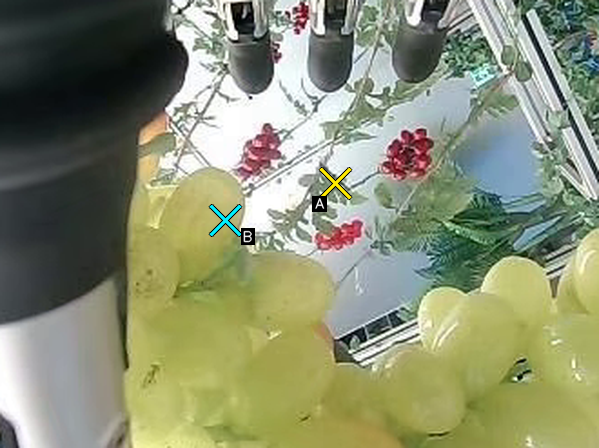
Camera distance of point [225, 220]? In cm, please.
12.1 centimeters.
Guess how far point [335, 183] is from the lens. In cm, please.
107.8 centimeters.
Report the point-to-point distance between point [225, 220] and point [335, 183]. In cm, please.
96.4 centimeters.
